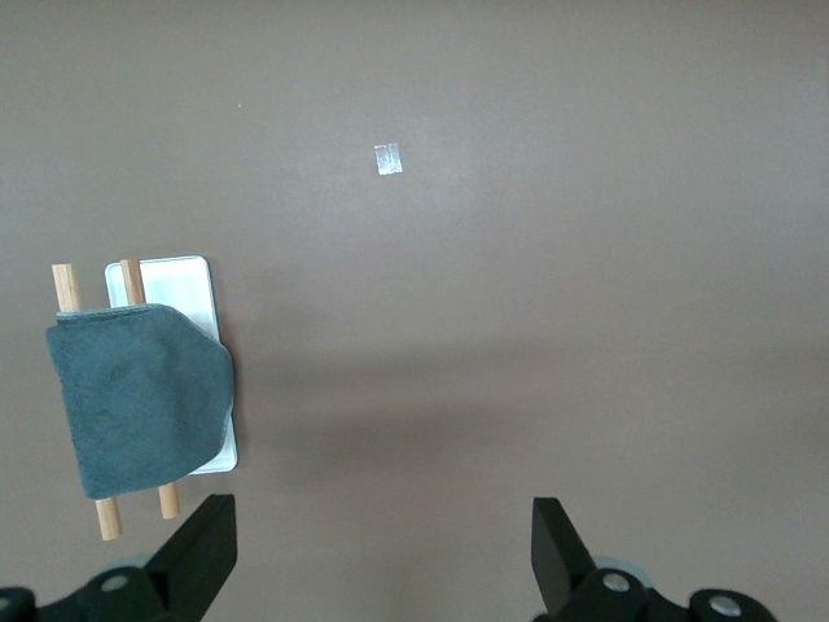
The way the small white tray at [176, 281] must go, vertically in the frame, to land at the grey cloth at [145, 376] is down.
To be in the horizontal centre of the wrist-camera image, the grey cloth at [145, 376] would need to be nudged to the right.
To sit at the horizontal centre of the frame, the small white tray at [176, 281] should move right.
